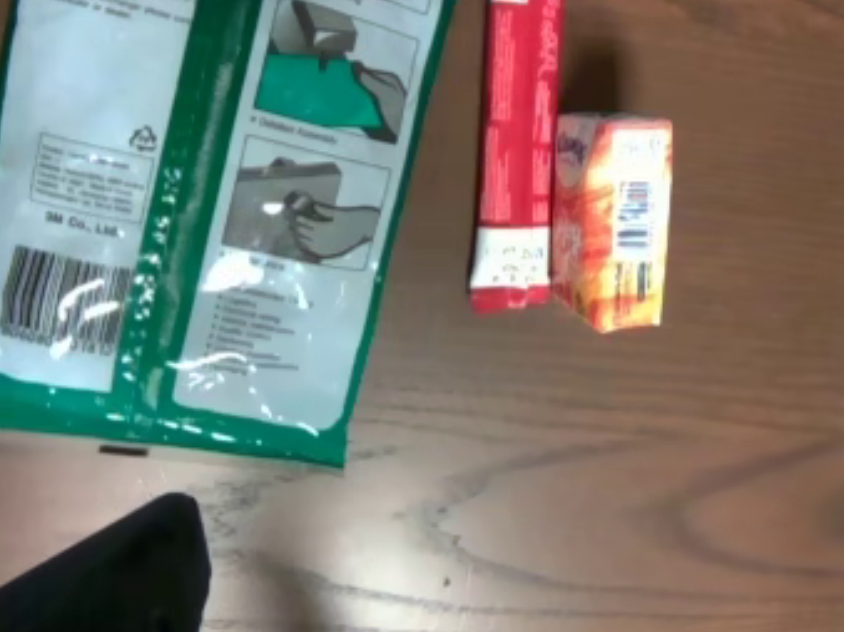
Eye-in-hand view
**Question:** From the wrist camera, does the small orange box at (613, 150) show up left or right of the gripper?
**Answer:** right

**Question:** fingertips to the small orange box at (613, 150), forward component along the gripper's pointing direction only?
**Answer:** 19.0 centimeters

